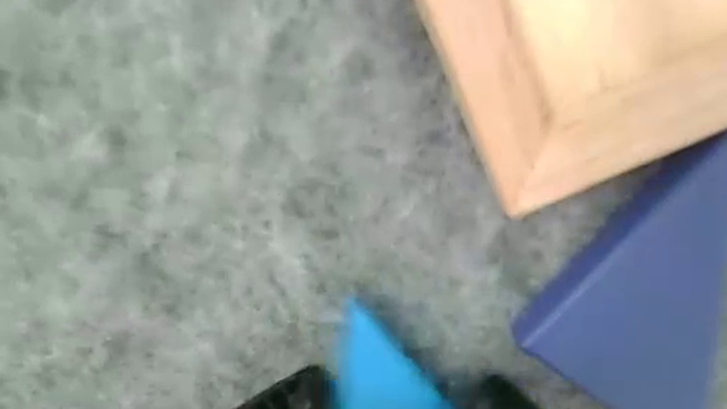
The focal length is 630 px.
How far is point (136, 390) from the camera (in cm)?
11.9
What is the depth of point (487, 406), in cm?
11.2
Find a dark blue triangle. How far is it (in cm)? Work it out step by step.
Position in the image: (625, 322)
Edges: (559, 273), (724, 295)
Apparent span = √((724 - 559)² + (295 - 273)²) = 166 px
Actual span ≈ 2.8 cm
Distance from the camera = focal length · actual span / apparent span = 630 · 2.8 / 166 = 10.6 cm
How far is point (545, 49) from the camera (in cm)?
9.3
